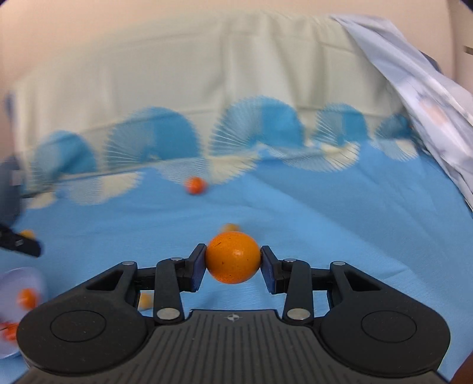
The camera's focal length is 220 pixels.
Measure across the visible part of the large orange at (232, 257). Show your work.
Physical size ≈ 3.0 cm
Opposite edges: (232, 231), (232, 283)
Size in the image = 283 − 231 = 52 px
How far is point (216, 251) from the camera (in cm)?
11.8
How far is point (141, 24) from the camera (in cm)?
42.1
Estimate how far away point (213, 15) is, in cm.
44.9
